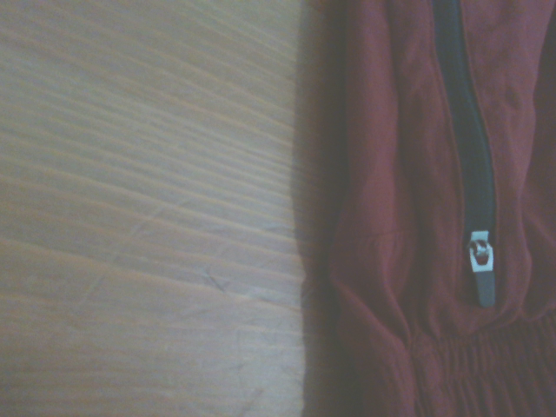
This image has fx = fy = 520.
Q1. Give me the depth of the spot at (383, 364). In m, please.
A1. ~0.134 m

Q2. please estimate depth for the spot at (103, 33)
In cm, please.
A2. ~11.8 cm

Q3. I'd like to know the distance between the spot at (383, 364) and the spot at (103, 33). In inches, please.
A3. ~4.1 in

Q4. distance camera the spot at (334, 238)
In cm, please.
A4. ~14.2 cm

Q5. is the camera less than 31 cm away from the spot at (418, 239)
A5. Yep

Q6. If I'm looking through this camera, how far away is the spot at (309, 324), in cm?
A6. ~14.1 cm

